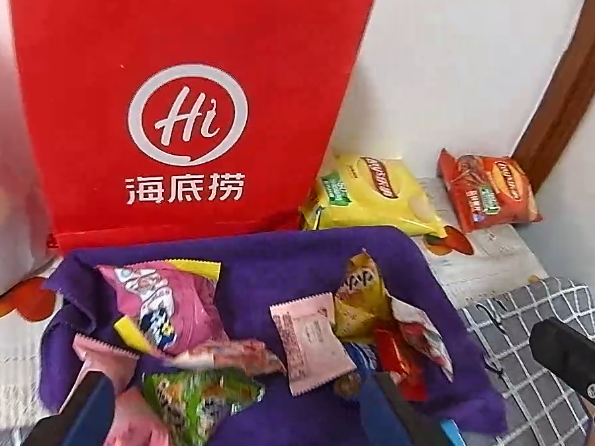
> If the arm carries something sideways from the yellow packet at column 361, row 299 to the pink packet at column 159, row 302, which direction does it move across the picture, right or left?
left
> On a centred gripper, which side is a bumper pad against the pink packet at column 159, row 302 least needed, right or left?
right
